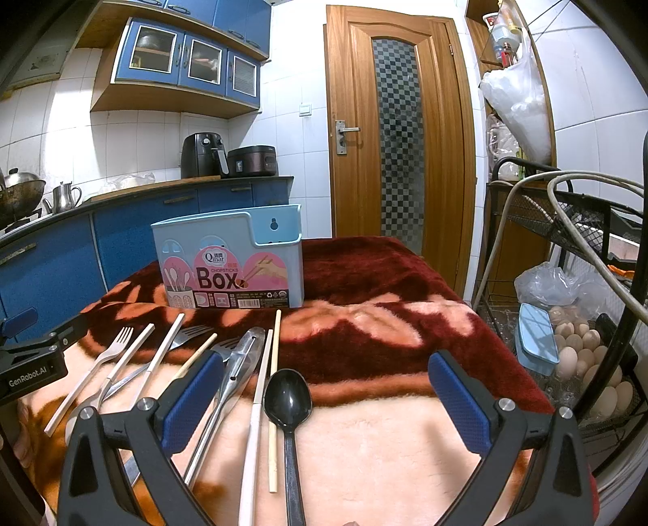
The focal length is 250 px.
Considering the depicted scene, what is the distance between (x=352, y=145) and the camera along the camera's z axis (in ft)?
3.542

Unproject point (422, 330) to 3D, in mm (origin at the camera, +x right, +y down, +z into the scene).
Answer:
(92, 47, 220)

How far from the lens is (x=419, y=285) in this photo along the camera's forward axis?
31.8cm

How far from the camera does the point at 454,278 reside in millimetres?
1361

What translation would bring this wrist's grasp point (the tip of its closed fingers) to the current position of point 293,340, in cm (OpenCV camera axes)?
(-2.9, 1.7, 9.1)

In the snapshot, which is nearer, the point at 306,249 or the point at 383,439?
the point at 383,439

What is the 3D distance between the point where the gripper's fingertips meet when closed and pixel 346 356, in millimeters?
71

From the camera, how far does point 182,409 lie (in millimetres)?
66

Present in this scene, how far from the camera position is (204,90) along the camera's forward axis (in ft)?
2.978

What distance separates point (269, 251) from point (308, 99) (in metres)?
1.513

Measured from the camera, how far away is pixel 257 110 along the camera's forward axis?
139.3 cm

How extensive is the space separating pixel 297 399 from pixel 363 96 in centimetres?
131.5

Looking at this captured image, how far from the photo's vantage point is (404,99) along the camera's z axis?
99.4 cm

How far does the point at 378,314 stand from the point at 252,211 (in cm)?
20.1

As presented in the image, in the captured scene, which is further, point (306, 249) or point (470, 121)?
point (470, 121)

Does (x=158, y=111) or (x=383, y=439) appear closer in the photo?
(x=383, y=439)

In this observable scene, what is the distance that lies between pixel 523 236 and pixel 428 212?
0.640 metres

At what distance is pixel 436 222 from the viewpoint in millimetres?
1249

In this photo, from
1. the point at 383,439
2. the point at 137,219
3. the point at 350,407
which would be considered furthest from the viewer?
the point at 137,219

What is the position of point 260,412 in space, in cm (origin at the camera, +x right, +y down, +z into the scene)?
(-4.1, 8.4, 13.9)

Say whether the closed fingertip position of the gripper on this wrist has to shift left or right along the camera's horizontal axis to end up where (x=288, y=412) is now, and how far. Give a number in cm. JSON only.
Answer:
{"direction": "left", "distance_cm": 2.3}

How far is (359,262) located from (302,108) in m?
1.421

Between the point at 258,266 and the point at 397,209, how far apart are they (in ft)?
3.682

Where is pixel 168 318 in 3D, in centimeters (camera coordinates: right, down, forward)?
(-18.8, 4.5, 25.4)

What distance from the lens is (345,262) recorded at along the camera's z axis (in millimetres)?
407

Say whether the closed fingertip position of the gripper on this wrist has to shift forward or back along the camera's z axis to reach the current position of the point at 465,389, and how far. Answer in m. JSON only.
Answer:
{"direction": "back", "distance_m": 0.055}

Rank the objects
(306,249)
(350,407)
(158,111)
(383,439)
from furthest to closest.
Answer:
1. (158,111)
2. (306,249)
3. (350,407)
4. (383,439)
